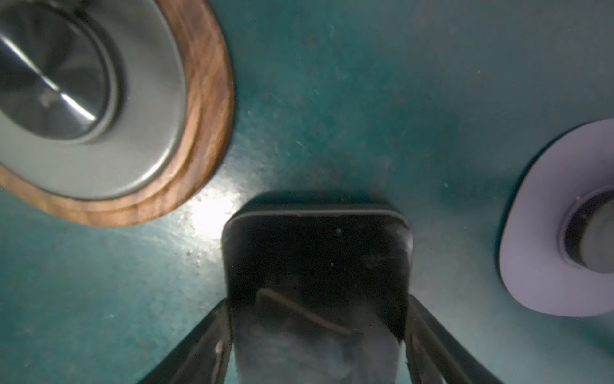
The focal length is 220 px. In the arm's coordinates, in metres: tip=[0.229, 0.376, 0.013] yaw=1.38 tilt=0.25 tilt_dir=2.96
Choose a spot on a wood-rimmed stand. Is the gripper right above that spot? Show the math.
Wood-rimmed stand: pixel (99, 99)
Spot straight below the gripper: (313, 309)
Error right in the image ~ -0.064 m
Error up in the image ~ 0.079 m
Image right, in the arm's axes = (cos(yaw), sin(yaw)) = (cos(1.38), sin(1.38)) = (0.190, 0.982)
Image up, in the arm's axes = (-sin(yaw), cos(yaw)) = (-0.982, 0.190)
Move = error right * image right + error up * image up = -0.064 * (0.190, 0.982) + 0.079 * (-0.982, 0.190) = (-0.090, -0.048) m
Goal = tip + move = (0.229, 0.376) + (-0.090, -0.048) = (0.139, 0.328) m
Length of the move = sqrt((-0.090)**2 + (-0.048)**2) = 0.102 m
Lined up (within 0.02 m)? 0.102 >= 0.02, so no
